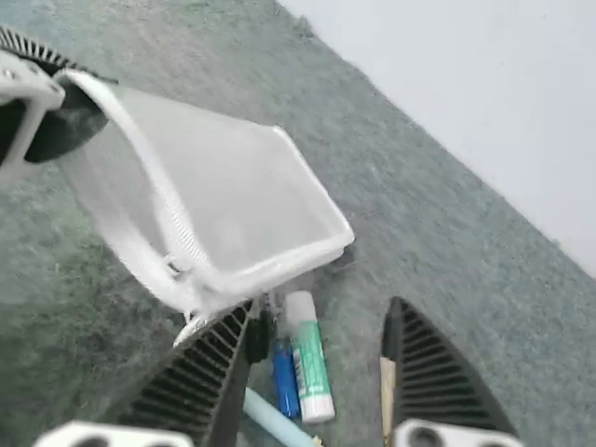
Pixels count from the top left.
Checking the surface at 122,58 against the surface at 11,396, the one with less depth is the surface at 11,396.
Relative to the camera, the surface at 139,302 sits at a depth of 10.8 in.
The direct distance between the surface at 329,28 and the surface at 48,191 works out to 17.7 in.
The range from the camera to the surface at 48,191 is 12.1 in.
